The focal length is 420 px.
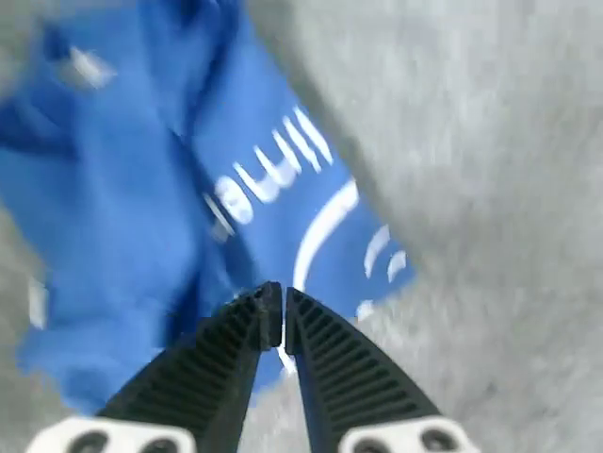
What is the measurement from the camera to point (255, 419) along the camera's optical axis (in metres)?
0.220

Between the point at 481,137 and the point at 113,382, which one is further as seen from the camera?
the point at 113,382

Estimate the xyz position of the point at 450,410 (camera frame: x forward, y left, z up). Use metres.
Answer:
(0.223, -0.073, -0.095)

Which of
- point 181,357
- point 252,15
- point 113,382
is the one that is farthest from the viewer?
point 113,382

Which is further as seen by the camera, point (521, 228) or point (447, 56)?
point (521, 228)

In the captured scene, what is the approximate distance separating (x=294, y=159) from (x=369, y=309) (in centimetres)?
8.0

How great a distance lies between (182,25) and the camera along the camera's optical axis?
0.537ft

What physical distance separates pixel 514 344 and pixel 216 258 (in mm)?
153

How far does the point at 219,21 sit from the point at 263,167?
0.058m

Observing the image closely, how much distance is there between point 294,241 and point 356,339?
0.290 ft

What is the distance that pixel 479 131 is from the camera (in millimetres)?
181

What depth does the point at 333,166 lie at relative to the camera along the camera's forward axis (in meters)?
0.182

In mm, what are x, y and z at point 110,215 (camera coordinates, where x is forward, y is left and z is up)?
(184, 86, 5)

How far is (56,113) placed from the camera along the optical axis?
171mm

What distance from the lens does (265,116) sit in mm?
175

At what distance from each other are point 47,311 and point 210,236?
0.278 feet

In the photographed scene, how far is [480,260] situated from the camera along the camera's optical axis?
0.198m

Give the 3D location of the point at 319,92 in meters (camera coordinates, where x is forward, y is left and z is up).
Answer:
(0.174, -0.004, 0.055)

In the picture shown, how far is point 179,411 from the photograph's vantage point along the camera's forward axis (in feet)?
0.268

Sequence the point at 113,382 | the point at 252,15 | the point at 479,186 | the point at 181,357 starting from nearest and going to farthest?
1. the point at 181,357
2. the point at 252,15
3. the point at 479,186
4. the point at 113,382

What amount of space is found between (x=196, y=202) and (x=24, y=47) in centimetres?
8.7

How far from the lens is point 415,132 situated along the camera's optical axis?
0.180m

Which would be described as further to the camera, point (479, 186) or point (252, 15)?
point (479, 186)
